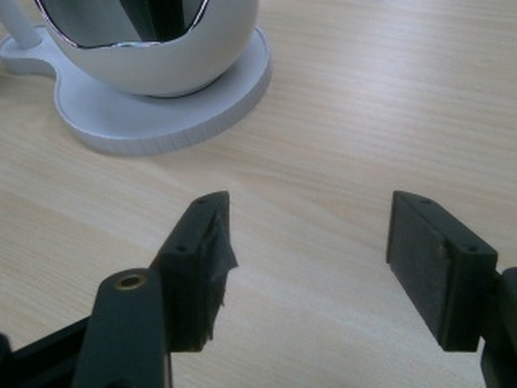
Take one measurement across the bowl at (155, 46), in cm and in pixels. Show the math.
Real span: about 10.2 cm
Edge pixels: (62, 48), (243, 48)
Span in pixels = 243 - 62 = 181 px
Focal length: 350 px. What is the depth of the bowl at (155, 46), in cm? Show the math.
Distance = focal length * real span / span in pixels = 350 * 10.2 / 181 = 19.7 cm
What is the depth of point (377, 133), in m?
0.22
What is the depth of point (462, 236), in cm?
7.5
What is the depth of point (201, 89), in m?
0.24
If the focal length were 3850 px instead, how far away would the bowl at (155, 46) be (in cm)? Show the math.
Distance = focal length * real span / span in pixels = 3850 * 10.2 / 181 = 217.0 cm
